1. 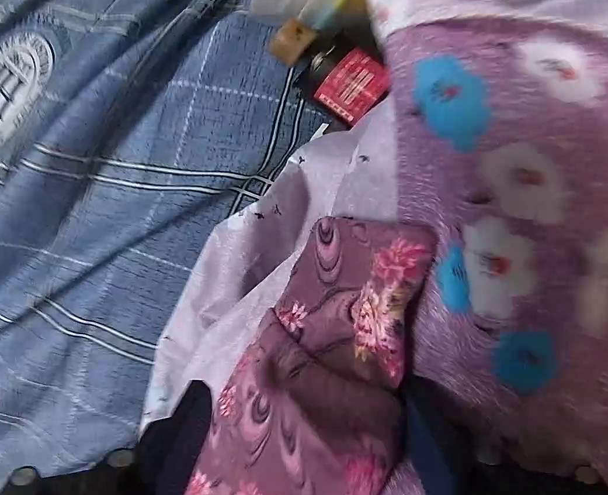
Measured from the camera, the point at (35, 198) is 23.3 centimetres away.
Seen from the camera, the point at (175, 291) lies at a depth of 26.3 centimetres.
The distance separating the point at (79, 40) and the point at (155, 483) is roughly 32.5 centimetres.
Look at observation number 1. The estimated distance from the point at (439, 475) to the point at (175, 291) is 23.9 centimetres.
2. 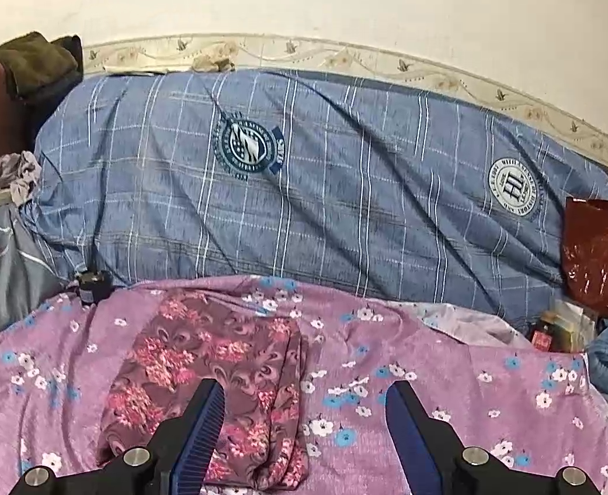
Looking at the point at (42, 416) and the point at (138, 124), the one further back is the point at (138, 124).
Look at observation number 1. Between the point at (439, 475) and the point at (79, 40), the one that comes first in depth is the point at (439, 475).
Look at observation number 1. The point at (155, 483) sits 5.9 centimetres from the camera.
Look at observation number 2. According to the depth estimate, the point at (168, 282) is 63.2 centimetres from the camera.
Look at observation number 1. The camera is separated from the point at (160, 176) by 25.3 centimetres.
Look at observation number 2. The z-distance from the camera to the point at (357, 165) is 65.5 centimetres.
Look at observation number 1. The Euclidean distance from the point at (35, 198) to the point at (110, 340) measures 13.7 centimetres.
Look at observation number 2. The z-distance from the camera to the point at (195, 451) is 7.7 centimetres.
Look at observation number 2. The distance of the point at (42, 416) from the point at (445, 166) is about 75.7 centimetres.
